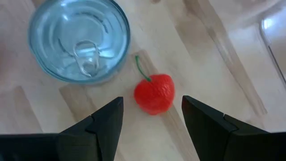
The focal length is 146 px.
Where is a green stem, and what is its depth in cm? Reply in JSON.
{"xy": [140, 69], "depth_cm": 16.0}
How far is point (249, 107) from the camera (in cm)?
17.1
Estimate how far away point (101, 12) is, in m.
0.128
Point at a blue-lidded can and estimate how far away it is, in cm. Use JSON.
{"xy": [79, 42], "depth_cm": 12.5}
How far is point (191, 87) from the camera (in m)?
0.165
